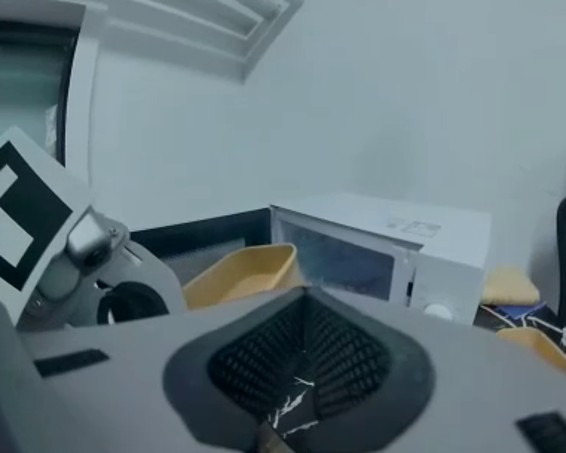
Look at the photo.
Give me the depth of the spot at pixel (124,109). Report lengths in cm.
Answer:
91.3 cm.
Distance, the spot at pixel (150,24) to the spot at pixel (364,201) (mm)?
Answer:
1402 mm.
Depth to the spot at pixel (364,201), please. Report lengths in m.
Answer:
0.543 m.
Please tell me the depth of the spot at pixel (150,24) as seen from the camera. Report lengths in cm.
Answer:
81.9 cm.
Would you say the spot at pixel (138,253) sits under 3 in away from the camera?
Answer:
Nope.
